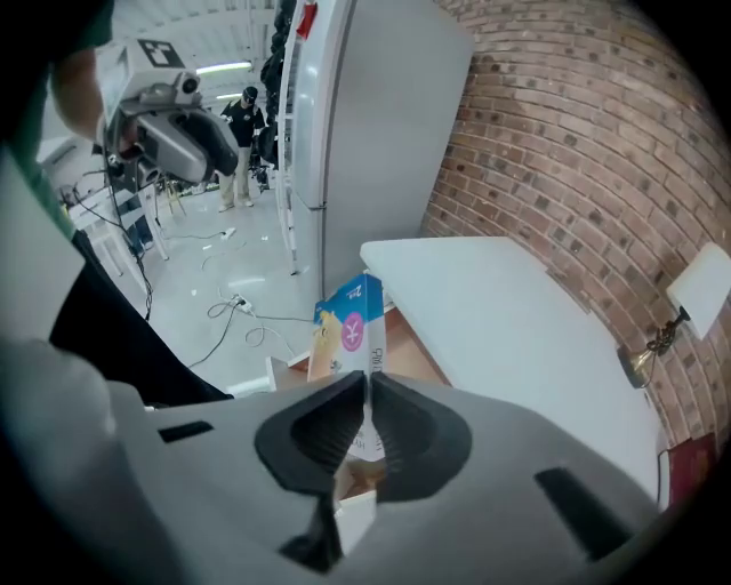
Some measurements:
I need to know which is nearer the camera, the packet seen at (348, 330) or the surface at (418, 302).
The packet seen at (348, 330) is in front.

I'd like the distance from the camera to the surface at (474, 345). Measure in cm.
Somewhere near 17.5 centimeters.

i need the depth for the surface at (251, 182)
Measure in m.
2.924 meters from the camera.

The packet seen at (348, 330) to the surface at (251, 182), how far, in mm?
That's roughly 4378 millimeters.

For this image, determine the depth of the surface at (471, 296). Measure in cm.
It's roughly 23.6 centimeters from the lens.

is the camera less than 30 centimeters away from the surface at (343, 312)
Yes.

